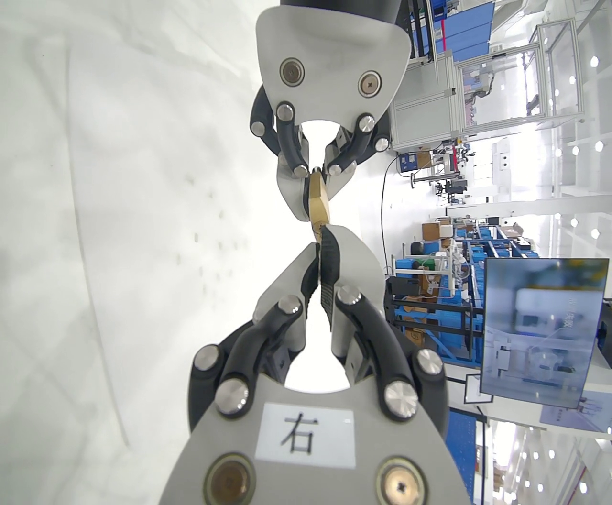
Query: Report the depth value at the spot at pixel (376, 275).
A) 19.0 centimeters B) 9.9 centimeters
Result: B) 9.9 centimeters
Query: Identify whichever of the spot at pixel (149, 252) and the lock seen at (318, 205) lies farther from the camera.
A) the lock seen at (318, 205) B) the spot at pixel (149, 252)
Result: B) the spot at pixel (149, 252)
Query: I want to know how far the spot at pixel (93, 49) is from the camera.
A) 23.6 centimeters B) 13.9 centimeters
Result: B) 13.9 centimeters
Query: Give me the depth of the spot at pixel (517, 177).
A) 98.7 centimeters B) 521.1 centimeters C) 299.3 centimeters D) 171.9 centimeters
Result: B) 521.1 centimeters
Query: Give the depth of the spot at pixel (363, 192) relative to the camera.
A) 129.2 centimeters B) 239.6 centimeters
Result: B) 239.6 centimeters
